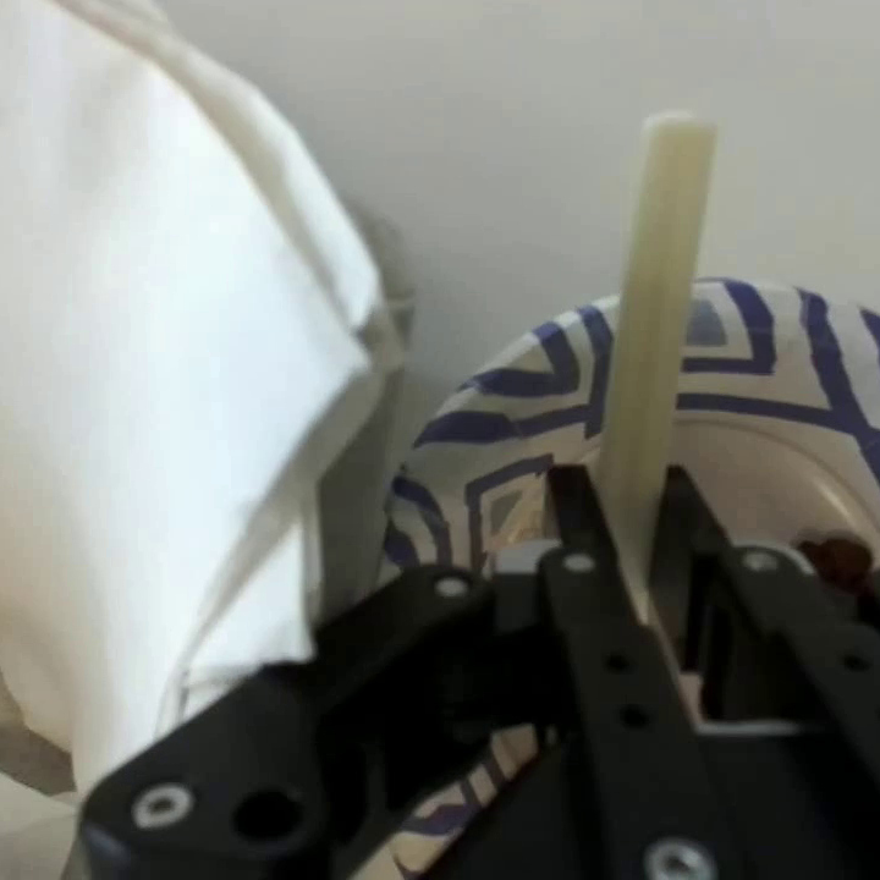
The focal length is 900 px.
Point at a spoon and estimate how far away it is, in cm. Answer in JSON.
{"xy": [658, 295], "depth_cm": 14.3}
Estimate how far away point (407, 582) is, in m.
0.122
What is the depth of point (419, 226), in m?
0.213
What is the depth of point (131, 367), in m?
0.122
